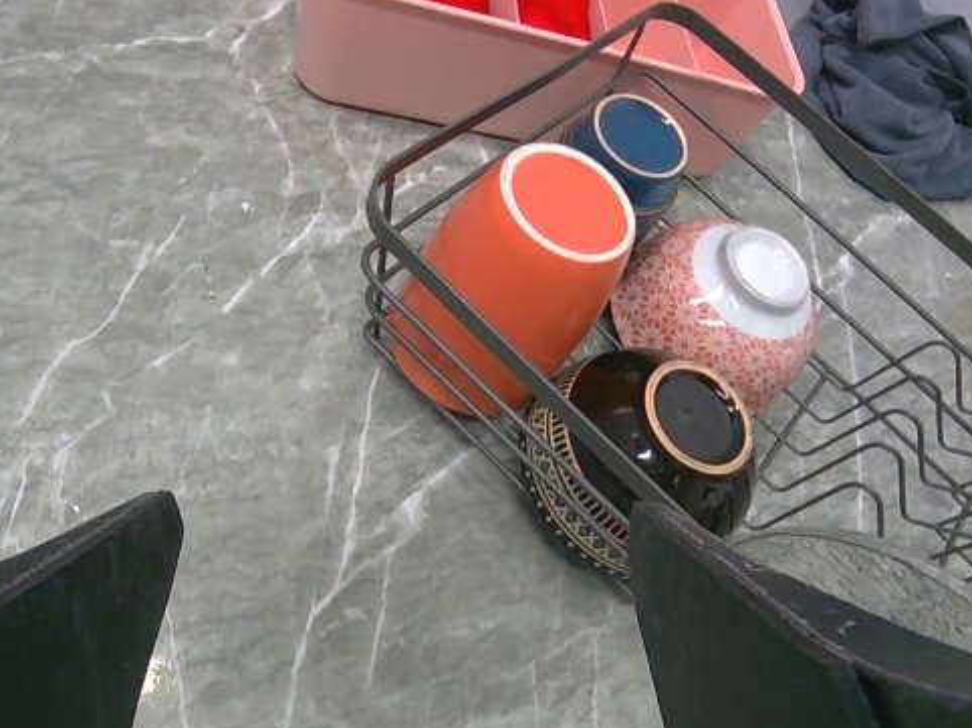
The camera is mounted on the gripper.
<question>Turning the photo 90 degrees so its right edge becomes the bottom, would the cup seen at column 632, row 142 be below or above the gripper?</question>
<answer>Below</answer>
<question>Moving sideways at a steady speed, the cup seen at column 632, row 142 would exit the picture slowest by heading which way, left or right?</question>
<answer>Left</answer>
